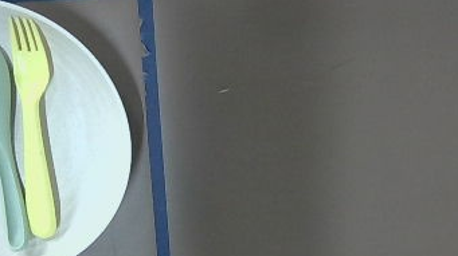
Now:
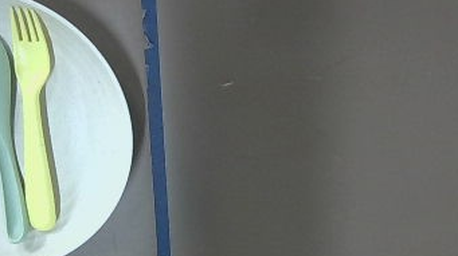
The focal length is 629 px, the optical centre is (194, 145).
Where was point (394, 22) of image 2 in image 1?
[387, 27]
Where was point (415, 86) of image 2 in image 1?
[410, 90]
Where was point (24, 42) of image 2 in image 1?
[23, 51]
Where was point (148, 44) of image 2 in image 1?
[145, 52]
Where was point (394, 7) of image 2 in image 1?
[387, 13]
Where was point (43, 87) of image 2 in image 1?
[42, 96]
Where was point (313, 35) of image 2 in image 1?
[308, 41]
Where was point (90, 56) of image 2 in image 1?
[88, 65]
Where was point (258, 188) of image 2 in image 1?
[256, 193]
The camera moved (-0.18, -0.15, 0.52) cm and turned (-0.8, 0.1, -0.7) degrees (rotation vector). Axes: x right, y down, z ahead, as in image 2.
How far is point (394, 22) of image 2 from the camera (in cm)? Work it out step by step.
In image 1: (387, 27)
Lens distortion: small
Without the rotation = (387, 27) rotated by (0.8, -0.1, 0.7) degrees = (388, 20)
Shift in x = 388 - 394 = -6 px, too small to triangulate
Depth by eye ≈ 42.2 cm
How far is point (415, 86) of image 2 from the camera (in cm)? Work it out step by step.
In image 1: (410, 90)
Lens distortion: small
Without the rotation = (410, 90) rotated by (0.8, -0.1, 0.7) degrees = (410, 84)
Shift in x = 410 - 415 = -5 px, too small to triangulate
Depth by eye ≈ 43.6 cm
